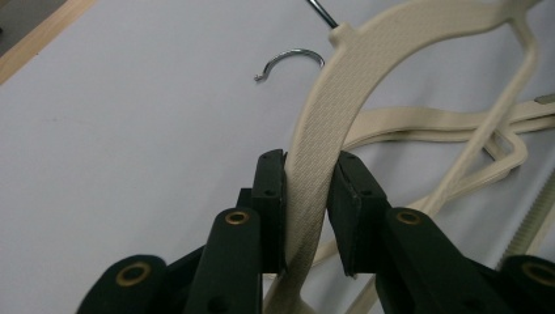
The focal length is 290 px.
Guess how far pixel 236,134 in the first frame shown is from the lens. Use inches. 8.0 inches.
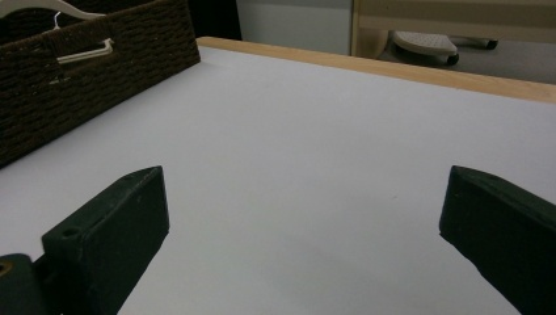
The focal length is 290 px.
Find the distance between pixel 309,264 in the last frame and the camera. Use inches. 8.6 inches.
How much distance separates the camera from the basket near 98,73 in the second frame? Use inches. 16.1 inches.
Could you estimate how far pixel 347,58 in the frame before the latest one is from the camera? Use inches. 3.2 inches.
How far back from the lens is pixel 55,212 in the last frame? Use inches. 11.4 inches.
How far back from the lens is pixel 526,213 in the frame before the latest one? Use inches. 5.7 inches.
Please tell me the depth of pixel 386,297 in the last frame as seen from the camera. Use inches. 7.6 inches.
